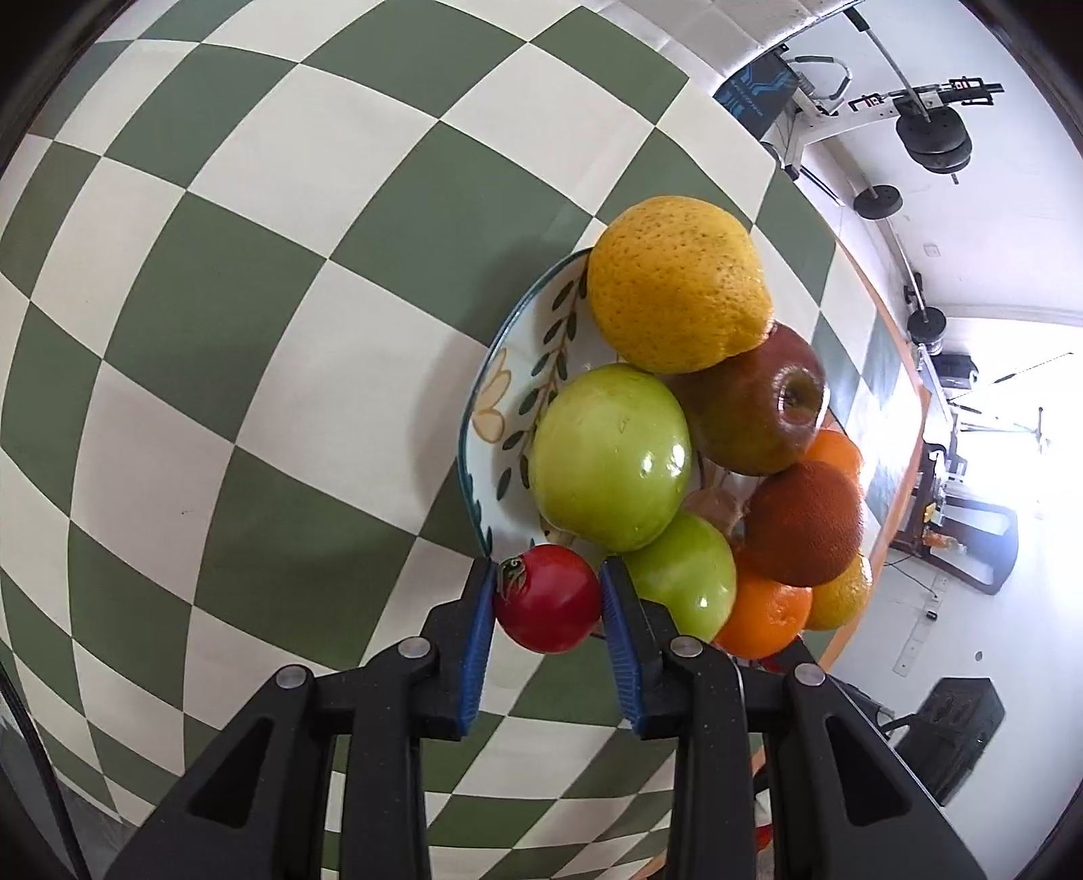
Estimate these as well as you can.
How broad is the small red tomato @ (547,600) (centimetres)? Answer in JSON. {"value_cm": 3.1}
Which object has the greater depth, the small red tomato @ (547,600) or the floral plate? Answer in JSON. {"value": "floral plate"}
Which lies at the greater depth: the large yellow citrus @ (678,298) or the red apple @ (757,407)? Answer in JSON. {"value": "red apple"}
